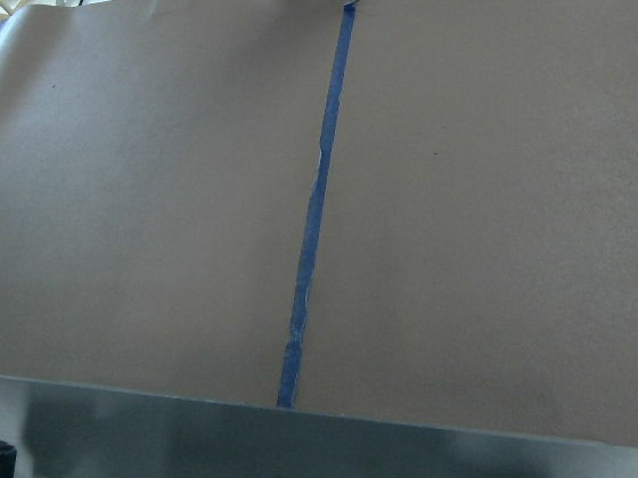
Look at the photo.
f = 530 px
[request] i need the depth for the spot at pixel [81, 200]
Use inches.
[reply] 15.9 inches
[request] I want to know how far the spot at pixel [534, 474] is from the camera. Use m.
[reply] 0.231 meters
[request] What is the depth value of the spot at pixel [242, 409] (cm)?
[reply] 28.0 centimeters
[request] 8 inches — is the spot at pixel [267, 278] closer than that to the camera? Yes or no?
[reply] No
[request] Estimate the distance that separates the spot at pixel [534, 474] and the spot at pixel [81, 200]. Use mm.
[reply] 352 millimeters
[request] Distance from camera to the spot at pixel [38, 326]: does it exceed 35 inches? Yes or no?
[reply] No
